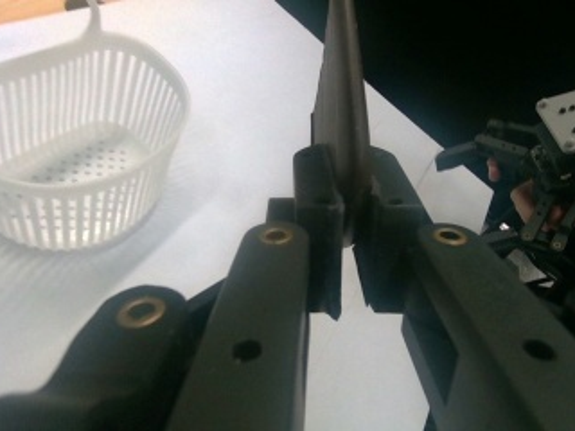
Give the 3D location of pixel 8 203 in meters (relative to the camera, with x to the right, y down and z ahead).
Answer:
(-0.152, -0.006, 0.223)

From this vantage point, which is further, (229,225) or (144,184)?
(229,225)

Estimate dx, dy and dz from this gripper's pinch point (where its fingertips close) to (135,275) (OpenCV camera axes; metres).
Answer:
(-0.121, 0.048, 0.182)

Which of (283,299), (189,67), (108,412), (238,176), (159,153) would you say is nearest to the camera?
(108,412)

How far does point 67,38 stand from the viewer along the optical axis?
37.5 cm

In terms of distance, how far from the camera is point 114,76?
0.295 meters

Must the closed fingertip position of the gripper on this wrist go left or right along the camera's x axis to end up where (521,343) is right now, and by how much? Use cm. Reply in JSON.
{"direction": "right", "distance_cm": 2.1}

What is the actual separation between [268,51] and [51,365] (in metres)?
0.418

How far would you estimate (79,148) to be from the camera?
1.048 ft

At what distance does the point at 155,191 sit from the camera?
0.967ft

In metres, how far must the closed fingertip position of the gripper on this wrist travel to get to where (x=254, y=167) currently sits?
0.291

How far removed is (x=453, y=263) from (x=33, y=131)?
305mm

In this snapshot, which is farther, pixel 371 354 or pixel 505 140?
pixel 505 140

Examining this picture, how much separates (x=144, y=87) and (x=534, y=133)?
334 millimetres

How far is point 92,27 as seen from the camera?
25.7cm

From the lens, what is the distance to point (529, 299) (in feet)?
0.199

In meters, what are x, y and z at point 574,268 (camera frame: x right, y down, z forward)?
(0.301, 0.056, 0.387)

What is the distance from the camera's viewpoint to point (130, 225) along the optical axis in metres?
0.293

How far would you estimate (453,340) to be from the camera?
0.063m

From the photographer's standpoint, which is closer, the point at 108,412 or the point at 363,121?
the point at 108,412

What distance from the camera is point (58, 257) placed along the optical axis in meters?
0.273

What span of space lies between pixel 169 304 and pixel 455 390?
5.0cm

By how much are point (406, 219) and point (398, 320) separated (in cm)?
31.1

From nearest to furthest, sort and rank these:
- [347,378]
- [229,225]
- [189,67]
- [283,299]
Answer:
[283,299] → [347,378] → [229,225] → [189,67]

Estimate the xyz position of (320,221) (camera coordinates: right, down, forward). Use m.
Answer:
(0.008, 0.001, 0.089)

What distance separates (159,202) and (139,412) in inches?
11.52

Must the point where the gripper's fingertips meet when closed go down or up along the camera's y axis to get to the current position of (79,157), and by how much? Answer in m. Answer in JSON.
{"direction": "up", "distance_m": 0.041}
